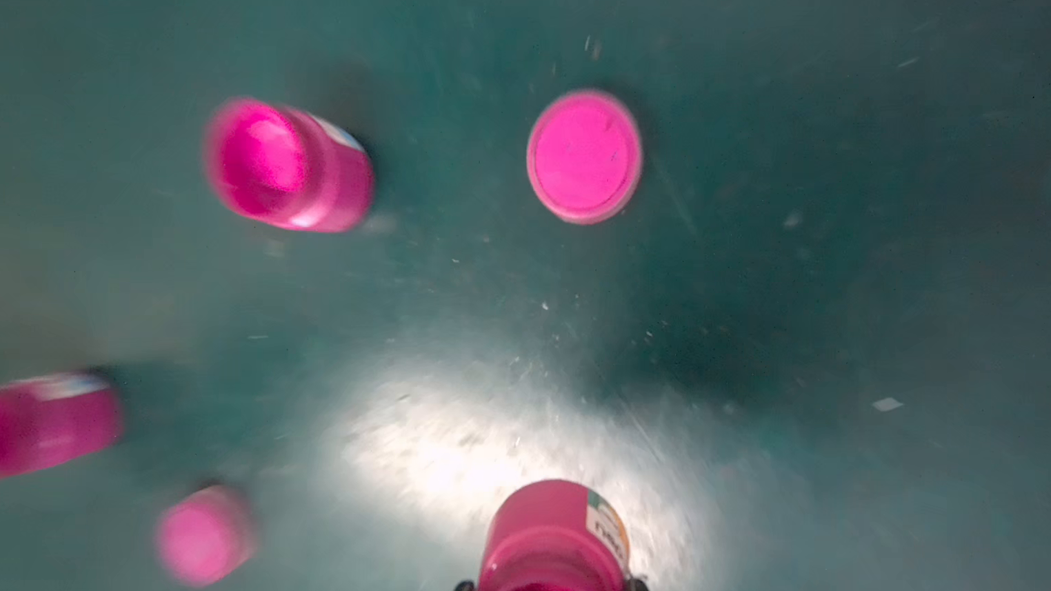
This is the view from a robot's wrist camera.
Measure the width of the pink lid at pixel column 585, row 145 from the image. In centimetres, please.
3.4
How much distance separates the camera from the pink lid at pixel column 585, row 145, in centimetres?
13.6
